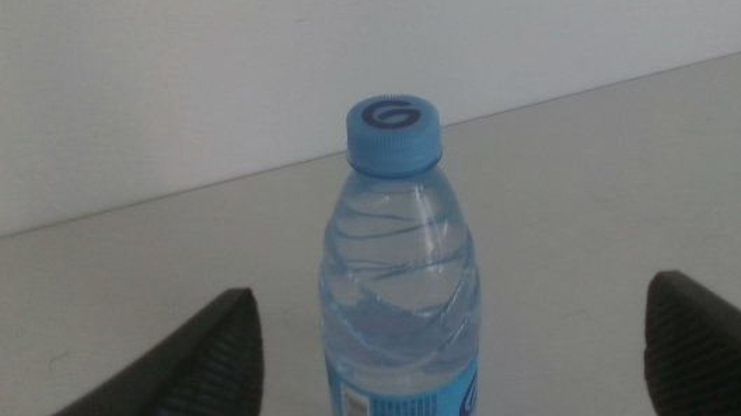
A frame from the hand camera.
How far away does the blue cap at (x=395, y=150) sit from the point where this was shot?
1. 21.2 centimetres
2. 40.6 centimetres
1. 21.2 centimetres
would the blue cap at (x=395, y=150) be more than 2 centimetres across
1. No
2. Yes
2. Yes
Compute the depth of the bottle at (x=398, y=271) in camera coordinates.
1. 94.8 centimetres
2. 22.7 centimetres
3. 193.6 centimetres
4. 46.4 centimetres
2. 22.7 centimetres
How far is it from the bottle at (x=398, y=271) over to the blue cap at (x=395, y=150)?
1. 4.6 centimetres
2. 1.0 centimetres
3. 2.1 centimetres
1. 4.6 centimetres
